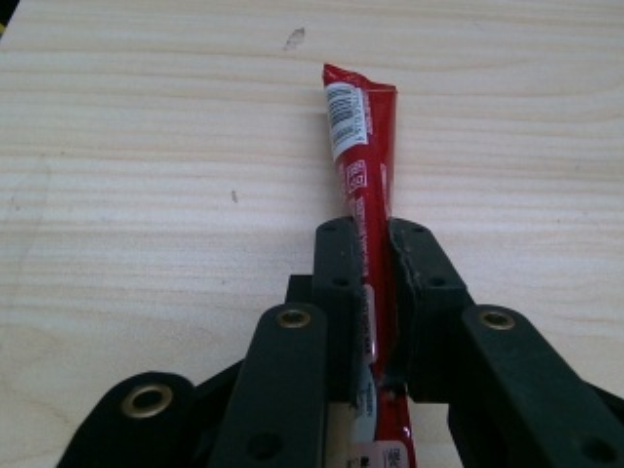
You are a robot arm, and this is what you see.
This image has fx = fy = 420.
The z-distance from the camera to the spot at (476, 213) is 13.5 cm.
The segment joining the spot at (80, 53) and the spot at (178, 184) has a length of 7.4 cm.
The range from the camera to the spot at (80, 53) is 16.3 cm.
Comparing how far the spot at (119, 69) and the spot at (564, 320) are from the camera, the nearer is the spot at (564, 320).
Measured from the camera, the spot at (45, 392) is 10.6 cm away.
